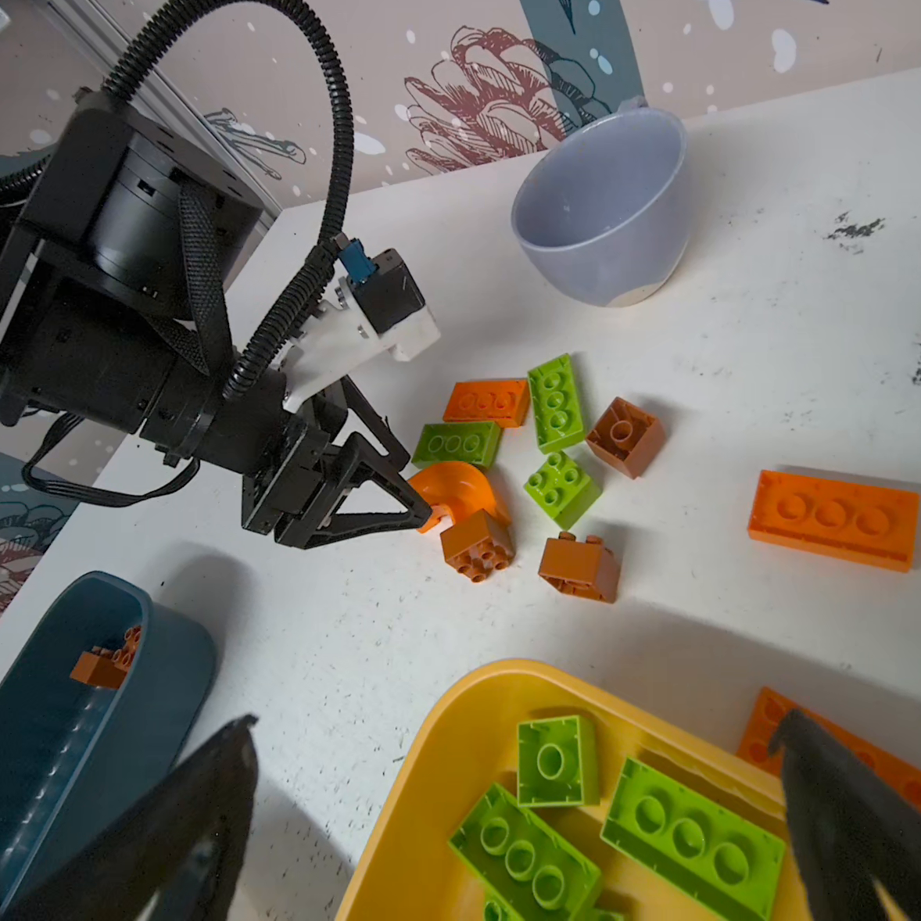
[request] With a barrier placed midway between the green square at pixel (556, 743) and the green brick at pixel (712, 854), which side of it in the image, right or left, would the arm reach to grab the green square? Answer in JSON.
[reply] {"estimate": "left"}
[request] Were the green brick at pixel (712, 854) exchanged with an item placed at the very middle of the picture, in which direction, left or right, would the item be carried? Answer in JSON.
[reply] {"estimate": "right"}
